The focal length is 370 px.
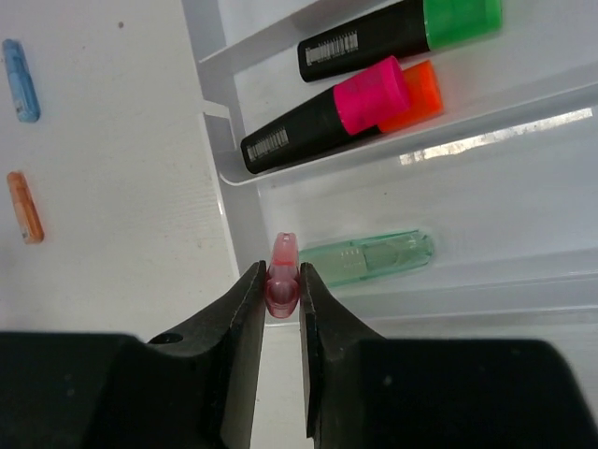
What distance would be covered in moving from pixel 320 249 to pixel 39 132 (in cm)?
35.3

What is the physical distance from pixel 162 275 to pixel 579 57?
1.051 feet

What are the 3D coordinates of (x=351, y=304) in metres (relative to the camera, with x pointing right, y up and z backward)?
(0.034, -0.048, -0.235)

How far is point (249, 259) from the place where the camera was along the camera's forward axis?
0.774 ft

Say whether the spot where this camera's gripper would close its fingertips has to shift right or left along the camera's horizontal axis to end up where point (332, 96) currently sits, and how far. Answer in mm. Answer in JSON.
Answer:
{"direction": "right", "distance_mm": 23}

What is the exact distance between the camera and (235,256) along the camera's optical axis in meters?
0.225

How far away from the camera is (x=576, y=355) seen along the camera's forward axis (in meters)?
0.181

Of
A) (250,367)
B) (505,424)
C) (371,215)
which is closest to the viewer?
(505,424)

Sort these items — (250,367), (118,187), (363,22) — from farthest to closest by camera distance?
1. (118,187)
2. (363,22)
3. (250,367)

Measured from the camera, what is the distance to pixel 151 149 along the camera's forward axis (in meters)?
0.309

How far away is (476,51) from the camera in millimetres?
179

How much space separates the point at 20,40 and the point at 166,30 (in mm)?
220

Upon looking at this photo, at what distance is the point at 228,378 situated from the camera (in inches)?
2.54

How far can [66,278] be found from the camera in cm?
40.8

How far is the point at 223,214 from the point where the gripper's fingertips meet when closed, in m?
0.088

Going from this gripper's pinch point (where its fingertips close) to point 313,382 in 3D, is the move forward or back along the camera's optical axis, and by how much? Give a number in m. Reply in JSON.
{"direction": "back", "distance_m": 0.101}

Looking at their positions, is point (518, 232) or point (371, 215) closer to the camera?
point (518, 232)

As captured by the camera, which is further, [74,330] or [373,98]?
[74,330]

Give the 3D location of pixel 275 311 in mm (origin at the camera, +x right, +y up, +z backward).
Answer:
(-9, -29, -131)

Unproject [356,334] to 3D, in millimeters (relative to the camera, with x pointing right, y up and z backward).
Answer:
(12, -22, -79)

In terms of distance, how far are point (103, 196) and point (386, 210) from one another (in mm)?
278

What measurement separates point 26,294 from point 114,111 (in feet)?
0.968

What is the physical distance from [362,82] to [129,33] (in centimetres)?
23.2

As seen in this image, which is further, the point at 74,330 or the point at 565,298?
the point at 74,330

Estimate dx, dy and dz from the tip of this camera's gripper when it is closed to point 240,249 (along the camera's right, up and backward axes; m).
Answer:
(-0.030, 0.005, -0.080)

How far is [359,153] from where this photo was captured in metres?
0.217

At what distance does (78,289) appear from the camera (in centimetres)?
39.9
